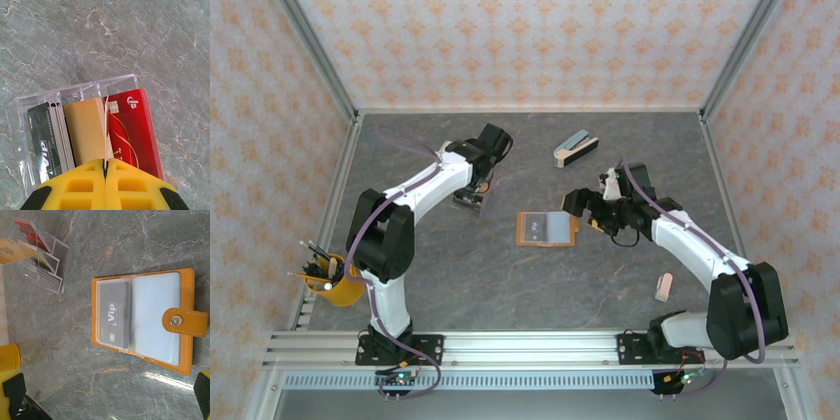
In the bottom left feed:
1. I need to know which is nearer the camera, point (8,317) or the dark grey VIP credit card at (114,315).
the dark grey VIP credit card at (114,315)
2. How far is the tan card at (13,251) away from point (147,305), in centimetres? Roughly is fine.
roughly 24cm
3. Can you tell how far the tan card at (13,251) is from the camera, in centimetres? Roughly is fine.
roughly 29cm
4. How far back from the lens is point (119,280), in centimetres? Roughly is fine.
roughly 22cm
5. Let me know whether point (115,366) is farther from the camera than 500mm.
no
